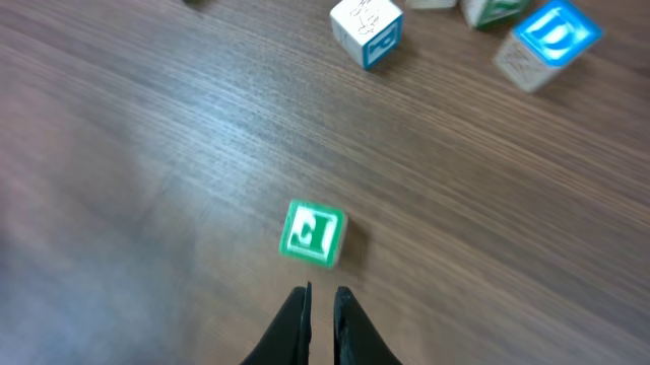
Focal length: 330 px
- If this photo were rotated a full 360 degrees, would the blue-faced cube at pixel x=556, y=34 end up to the right or left of the green cube at pixel x=317, y=222?
- right
- To find the green cube at pixel x=317, y=222 in the image after spotting the blue-faced cube at pixel x=556, y=34, should I look left or right?
- left
- If a scanner read this picture from top to bottom, which of the green cube at pixel x=317, y=222 or the blue-faced cube at pixel x=556, y=34 would get scanned last?
- the green cube
